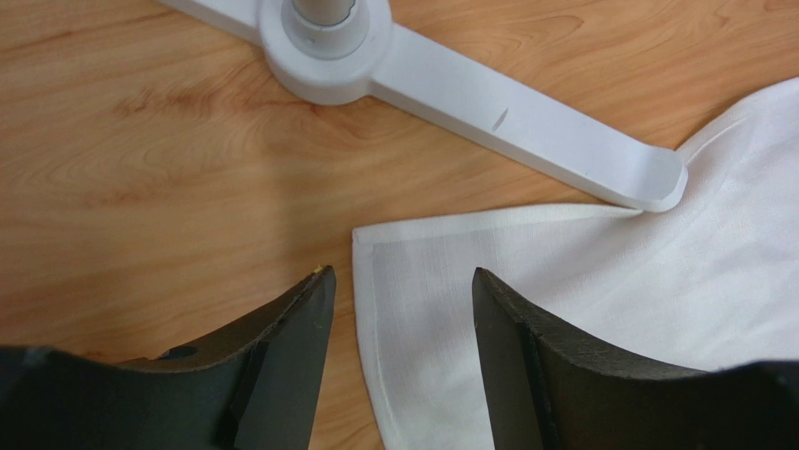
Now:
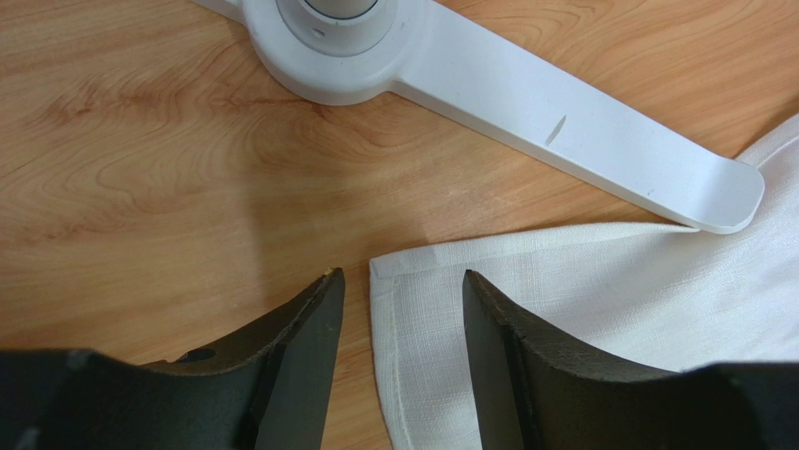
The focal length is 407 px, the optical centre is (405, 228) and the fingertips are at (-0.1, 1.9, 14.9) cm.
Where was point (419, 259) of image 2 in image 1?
[396, 231]
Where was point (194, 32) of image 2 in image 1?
[225, 53]
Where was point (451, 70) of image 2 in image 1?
[413, 74]
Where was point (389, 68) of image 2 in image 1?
[364, 69]
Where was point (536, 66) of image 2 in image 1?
[481, 71]
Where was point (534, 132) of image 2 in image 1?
[482, 120]
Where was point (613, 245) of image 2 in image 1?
[567, 226]
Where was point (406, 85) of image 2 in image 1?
[379, 85]
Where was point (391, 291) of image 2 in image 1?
[370, 257]
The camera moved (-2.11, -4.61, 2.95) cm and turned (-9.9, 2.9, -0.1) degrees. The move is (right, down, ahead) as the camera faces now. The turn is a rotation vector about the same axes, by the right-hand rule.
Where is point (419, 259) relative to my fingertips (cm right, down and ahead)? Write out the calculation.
In image 1: (396, 231)
Lens distortion: small
Corrected for the turn = (396, 231) rotated by (9.9, -2.9, 0.1) degrees = (375, 160)
Parallax in y = 160 − 259 = -99 px
Pixels from centre = 160 − 228 = -68 px
Depth = (focal length × move down − pixels from centre × move ahead) ÷ parallax = (407 × (-4.61) − (-68) × 2.95) ÷ (-99) = (-1876.27 − (-200.6)) ÷ (-99) = -1675.67 ÷ (-99) = 16.9 cm
Right of the camera = (x − centre x) × depth ÷ focal length = (419 − 405) × 16.9 ÷ 407 = 0.6 cm
Down from the camera = (y − centre y) × depth ÷ focal length = (259 − 228) × 16.9 ÷ 407 = 1.3 cm
From the fingertips = (right, down, depth) − fingertips = (0.6, 1.3, 16.9) − (-0.1, 1.9, 14.9) = (0.7, -0.6, 2.0) cm
Between the fingers? no
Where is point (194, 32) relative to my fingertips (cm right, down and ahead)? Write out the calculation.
In image 1: (225, 53)
Lens distortion: small
Corrected for the turn = (225, 53) rotated by (9.9, -2.9, 0.1) degrees = (181, -45)
Parallax in y = -45 − 32 = -77 px
Pixels from centre = -45 − 228 = -273 px
Depth = (focal length × move down − pixels from centre × move ahead) ÷ parallax = (407 × (-4.61) − (-273) × 2.95) ÷ (-77) = (-1876.27 − (-805.35)) ÷ (-77) = -1070.92 ÷ (-77) = 13.9 cm
Right of the camera ≈ -7.3 cm
Down from the camera ≈ -6.8 cm
From the fingertips = (right, down, depth) − fingertips = (-7.3, -6.8, 13.9) − (-0.1, 1.9, 14.9) = (-7.2, -8.7, -1.0) cm
Between the fingers? no
